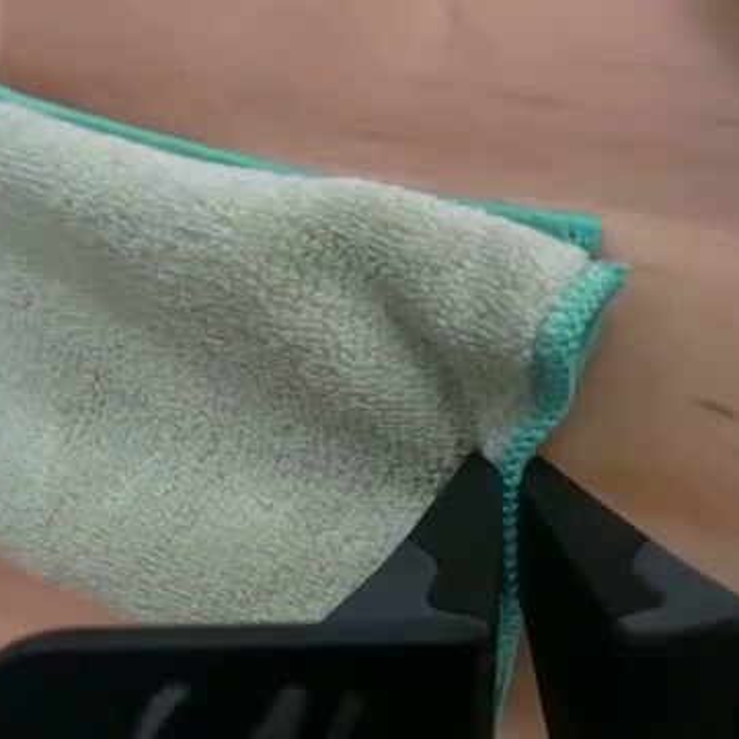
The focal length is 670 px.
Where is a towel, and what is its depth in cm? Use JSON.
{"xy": [165, 356], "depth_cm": 13.2}
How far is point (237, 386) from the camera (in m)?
0.13
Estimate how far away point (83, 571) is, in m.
0.14
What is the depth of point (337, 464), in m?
0.12
